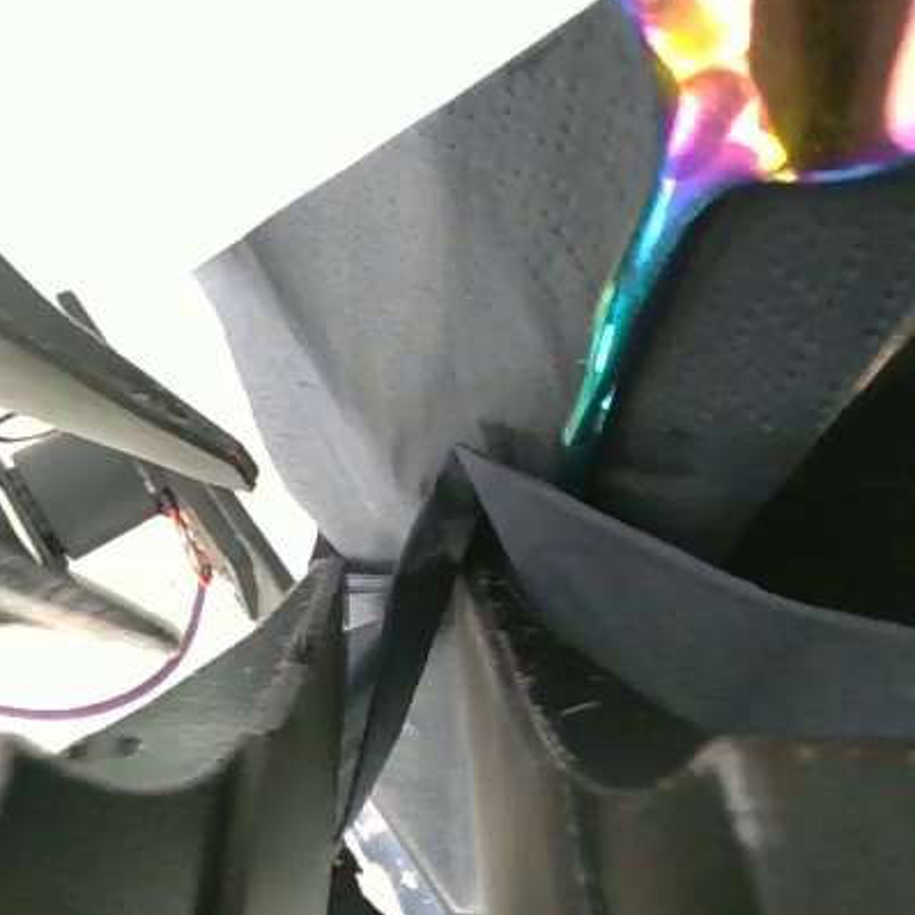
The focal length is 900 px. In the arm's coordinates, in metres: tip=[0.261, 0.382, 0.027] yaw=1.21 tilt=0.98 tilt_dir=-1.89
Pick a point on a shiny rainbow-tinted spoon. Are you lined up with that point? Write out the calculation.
Shiny rainbow-tinted spoon: at (792, 31)
Going straight down, the gripper lands at: (404, 572)
Error right in the image ≈ 0.032 m
Error up in the image ≈ 0.101 m
Image right, in the arm's axes = (cos(yaw), sin(yaw)) = (cos(1.21), sin(1.21)) = (0.353, 0.936)
Image up, in the arm's axes = (-sin(yaw), cos(yaw)) = (-0.936, 0.353)
Move = error right · image right + error up · image up = 0.032 · (0.353, 0.936) + 0.101 · (-0.936, 0.353) = (-0.083, 0.066) m
Goal = tip + move = (0.261, 0.382) + (-0.083, 0.066) = (0.178, 0.448) m
Length of the move = √((-0.083)² + 0.066²) = 0.106 m
Lined up (within 0.02 m)? 0.106 ≥ 0.02, so no
